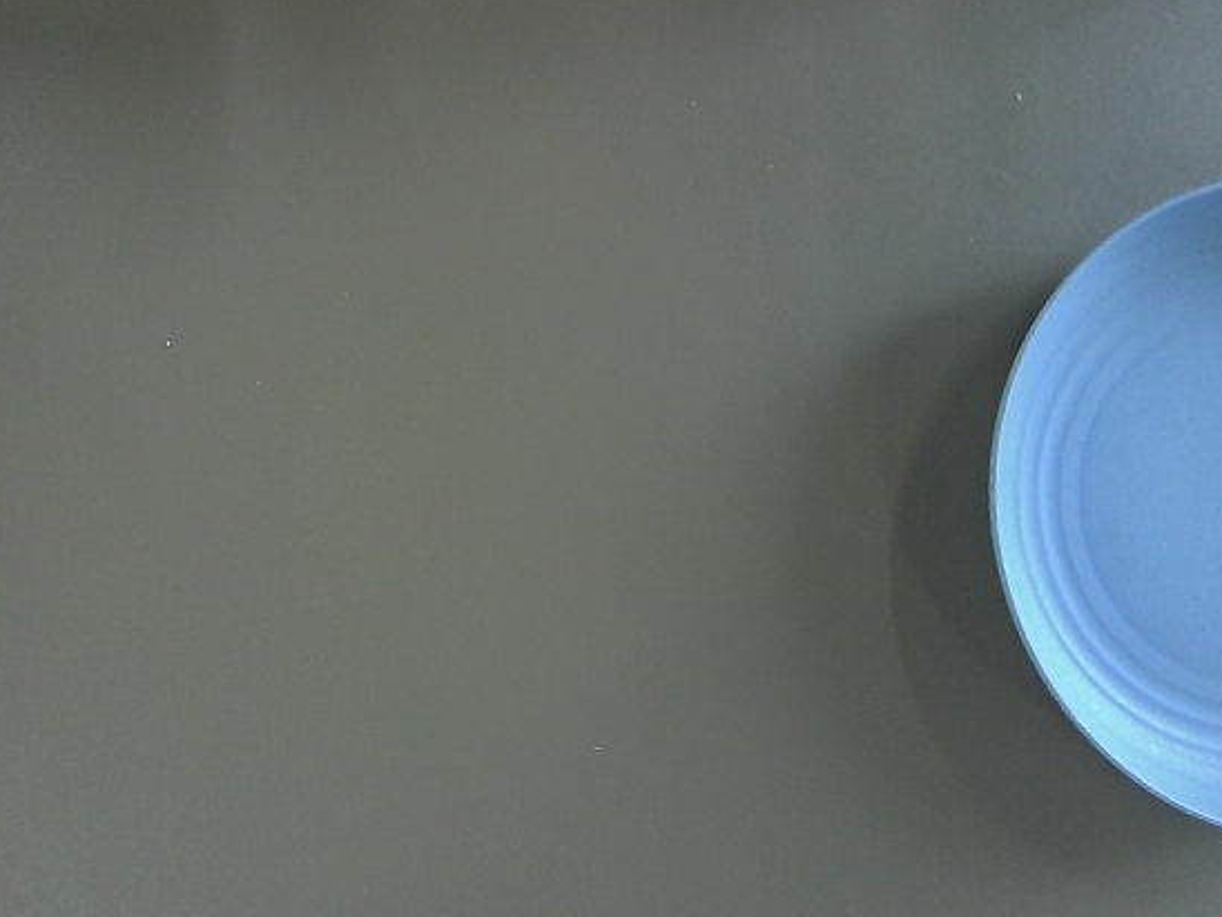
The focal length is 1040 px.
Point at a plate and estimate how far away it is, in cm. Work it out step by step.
Pixel: (1140, 483)
Opposite edges: (1140, 219), (1140, 782)
Apparent span = 782 − 219 = 563 px
Real span ≈ 18.7 cm
Distance from the camera = focal length × real span ÷ apparent span = 1040 × 18.7 ÷ 563 = 34.5 cm
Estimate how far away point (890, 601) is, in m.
0.364
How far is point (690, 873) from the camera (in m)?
0.352
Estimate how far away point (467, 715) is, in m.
0.353
